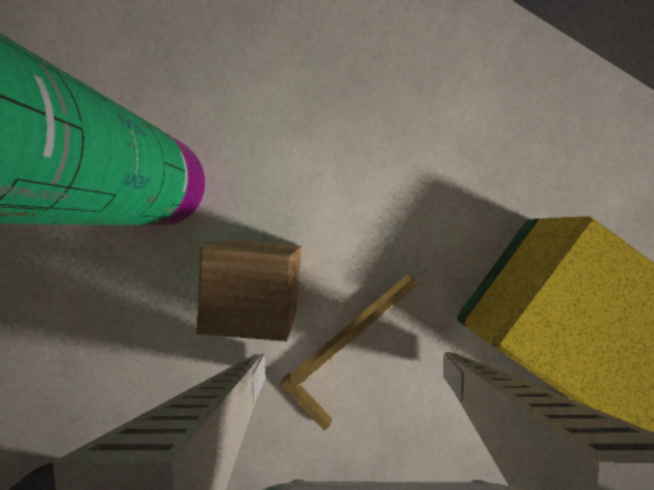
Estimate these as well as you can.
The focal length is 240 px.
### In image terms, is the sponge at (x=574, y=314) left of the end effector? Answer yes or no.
no

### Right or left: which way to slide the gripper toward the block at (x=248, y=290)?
Horizontally, the block at (x=248, y=290) is offset from the gripper to the left.

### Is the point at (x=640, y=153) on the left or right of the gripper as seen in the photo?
With respect to the fingers, the point at (x=640, y=153) is located on the right.

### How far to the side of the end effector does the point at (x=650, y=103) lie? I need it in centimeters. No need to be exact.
Centering the tool tip on the point at (x=650, y=103) calls for a sideways translation of 14 cm right.

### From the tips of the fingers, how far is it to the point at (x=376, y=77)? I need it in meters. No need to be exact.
Right now, the point at (x=376, y=77) is 0.14 m from the gripper tips.

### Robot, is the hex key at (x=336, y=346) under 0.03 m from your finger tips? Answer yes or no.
yes

